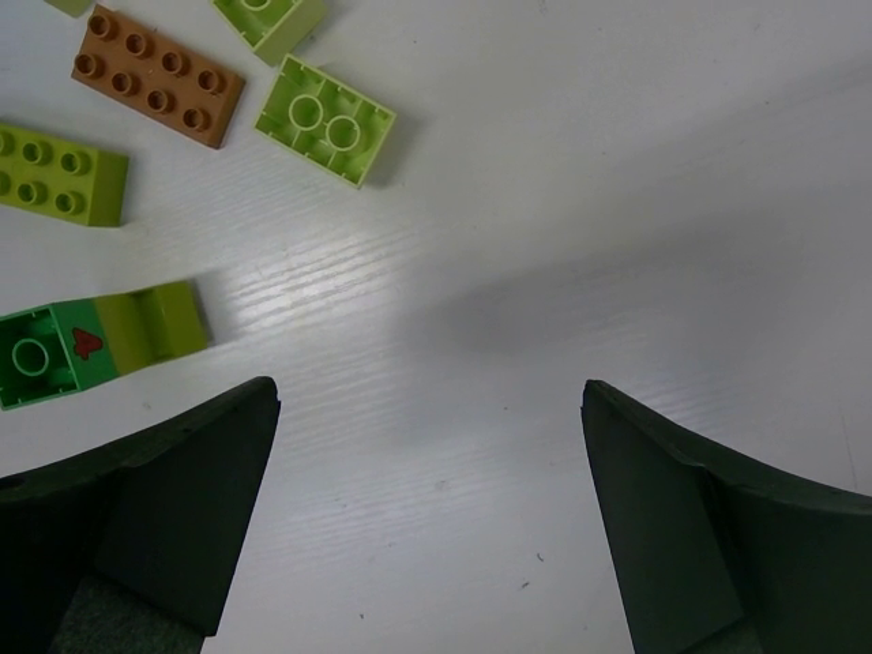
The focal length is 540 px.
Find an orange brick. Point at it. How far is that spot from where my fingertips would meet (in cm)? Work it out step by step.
Where the fingertips would meet: pixel (426, 392), depth ≈ 14.9 cm
Orange brick: pixel (128, 61), depth ≈ 21.4 cm
Ahead = object depth − fingertip depth = 21.4 − 14.9 = 6.5 cm
Right of the fingertips ≈ -12.4 cm
Down from the fingertips ≈ -12.5 cm
Straight-line distance = √(ahead² + right² + down²) = √(6.5² + (-12.4)² + (-12.5)²) = 18.8 cm
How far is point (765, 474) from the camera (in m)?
0.082
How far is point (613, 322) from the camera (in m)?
0.226
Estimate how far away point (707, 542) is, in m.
0.077
